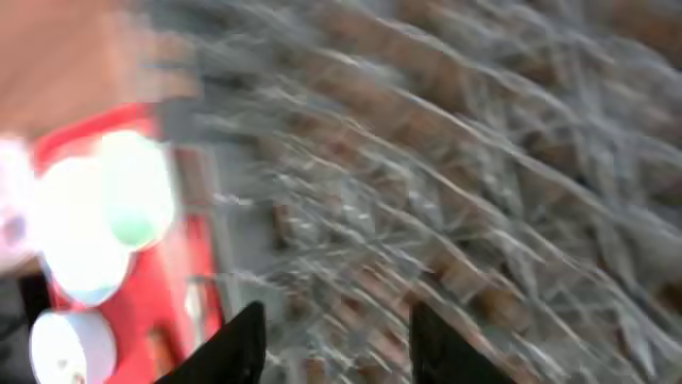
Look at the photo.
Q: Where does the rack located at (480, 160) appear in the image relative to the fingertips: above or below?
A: Above.
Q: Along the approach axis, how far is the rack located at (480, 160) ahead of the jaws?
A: 15.4 centimetres.
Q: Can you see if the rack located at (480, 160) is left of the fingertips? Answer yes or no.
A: No.
